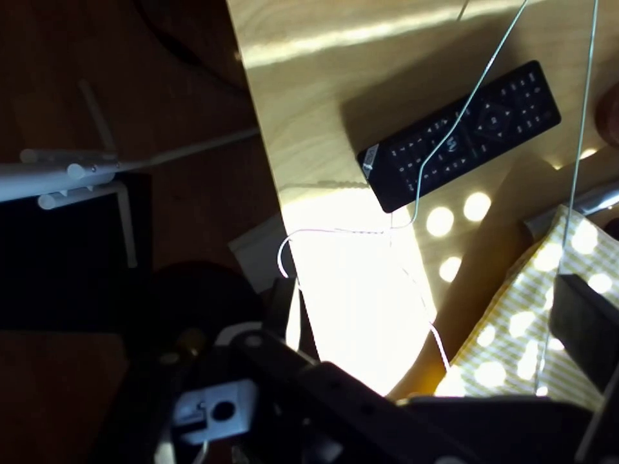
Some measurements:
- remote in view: yes
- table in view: yes
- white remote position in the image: no white remote visible
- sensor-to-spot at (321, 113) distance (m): 0.386
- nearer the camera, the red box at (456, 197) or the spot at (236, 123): red box not found
